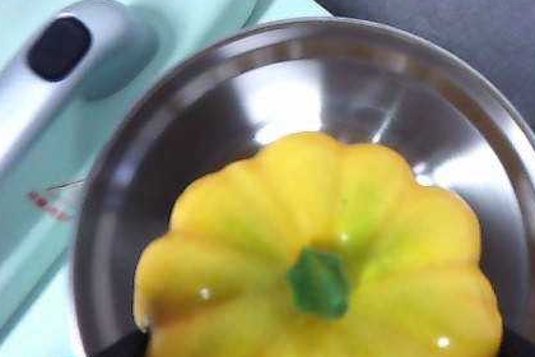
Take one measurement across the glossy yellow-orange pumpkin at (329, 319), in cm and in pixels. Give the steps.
Physical span ~ 6.7 cm
Edge pixels: (136, 287), (497, 347)
Span in pixels = sqrt((497 - 136)**2 + (347 - 287)**2) = 366 px
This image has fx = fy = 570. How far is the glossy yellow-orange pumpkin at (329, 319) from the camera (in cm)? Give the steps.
Depth = focal length * physical span / span in pixels = 570 * 6.7 / 366 = 10.4 cm
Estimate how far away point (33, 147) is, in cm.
19.9
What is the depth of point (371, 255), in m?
0.11
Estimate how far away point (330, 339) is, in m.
0.10
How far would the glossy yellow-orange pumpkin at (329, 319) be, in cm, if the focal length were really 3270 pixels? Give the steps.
Depth = focal length * physical span / span in pixels = 3270 * 6.7 / 366 = 59.9 cm
